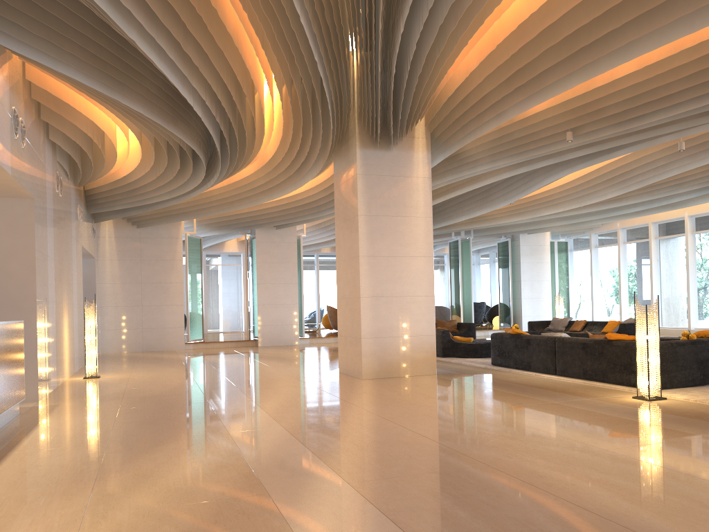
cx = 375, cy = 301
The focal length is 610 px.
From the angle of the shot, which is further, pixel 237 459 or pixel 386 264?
pixel 386 264

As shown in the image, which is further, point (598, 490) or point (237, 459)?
point (237, 459)

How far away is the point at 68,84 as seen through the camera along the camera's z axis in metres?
7.84

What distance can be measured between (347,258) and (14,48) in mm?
5414

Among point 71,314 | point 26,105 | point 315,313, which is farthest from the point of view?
point 315,313

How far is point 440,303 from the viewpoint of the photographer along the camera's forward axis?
28.9m

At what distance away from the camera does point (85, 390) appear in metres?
8.91

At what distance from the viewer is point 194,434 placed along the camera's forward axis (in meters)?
5.49

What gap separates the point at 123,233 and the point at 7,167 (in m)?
11.4

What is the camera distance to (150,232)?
17.6 metres

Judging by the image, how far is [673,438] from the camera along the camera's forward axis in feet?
15.9

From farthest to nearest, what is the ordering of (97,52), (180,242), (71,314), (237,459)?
(180,242) > (71,314) > (97,52) > (237,459)

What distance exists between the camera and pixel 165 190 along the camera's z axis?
12720 millimetres

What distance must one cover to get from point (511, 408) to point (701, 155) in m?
7.26

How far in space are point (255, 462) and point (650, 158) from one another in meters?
10.3

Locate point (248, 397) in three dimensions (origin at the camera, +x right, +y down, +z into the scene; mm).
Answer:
(-1590, 1209, 7698)

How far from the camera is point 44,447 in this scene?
5.13 meters

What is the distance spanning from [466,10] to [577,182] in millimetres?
9096

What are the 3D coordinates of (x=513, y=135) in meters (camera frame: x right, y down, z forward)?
(2.22, -2.68, 9.92)

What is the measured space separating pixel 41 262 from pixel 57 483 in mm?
5229

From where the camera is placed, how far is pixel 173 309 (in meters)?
17.8

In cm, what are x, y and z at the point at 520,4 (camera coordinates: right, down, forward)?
(146, -299, 619)

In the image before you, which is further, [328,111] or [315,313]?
[315,313]
